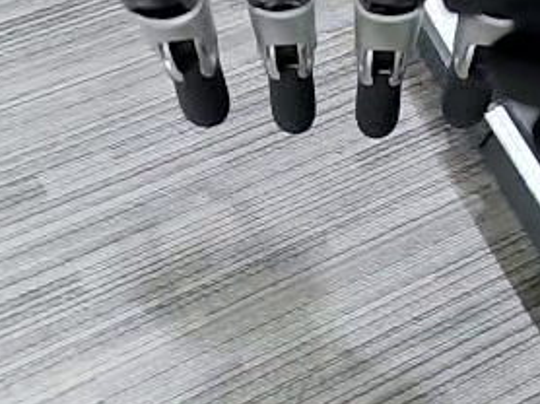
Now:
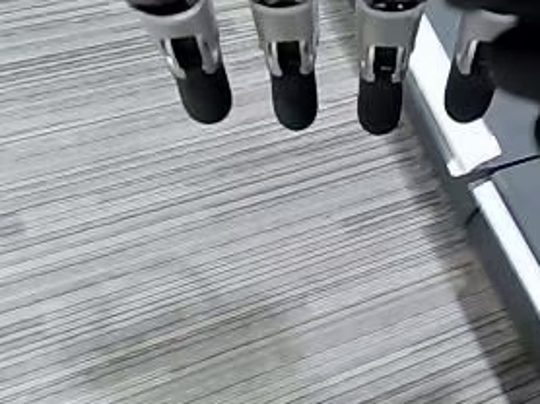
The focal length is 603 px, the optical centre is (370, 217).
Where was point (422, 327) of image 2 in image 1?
[443, 253]
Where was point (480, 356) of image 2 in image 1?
[502, 277]
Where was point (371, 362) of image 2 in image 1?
[396, 290]
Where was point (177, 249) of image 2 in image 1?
[196, 198]
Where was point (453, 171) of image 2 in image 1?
hidden
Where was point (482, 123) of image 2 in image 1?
hidden
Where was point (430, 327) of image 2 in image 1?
[451, 252]
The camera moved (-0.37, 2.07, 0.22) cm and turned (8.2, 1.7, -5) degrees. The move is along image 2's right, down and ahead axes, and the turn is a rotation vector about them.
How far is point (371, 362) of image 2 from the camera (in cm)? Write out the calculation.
Match in image 1: (396, 290)
Lens distortion: small
Corrected for the turn = (396, 290) rotated by (-8.2, -1.7, 5) degrees = (368, 381)
Shift in y = 381 - 362 = 19 px
Pixels from centre = 381 - 217 = 164 px
Depth = (focal length * move down - pixels from centre * move ahead) / shift = (603 * 2.07 - 164 * 0.22) / 19 = (1248.21 - 36.08) / 19 = 1212.13 / 19 = 63.8 cm
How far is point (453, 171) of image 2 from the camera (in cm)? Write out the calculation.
Match in image 1: hidden, so can't triangulate
Estimated depth ≈ 62.1 cm
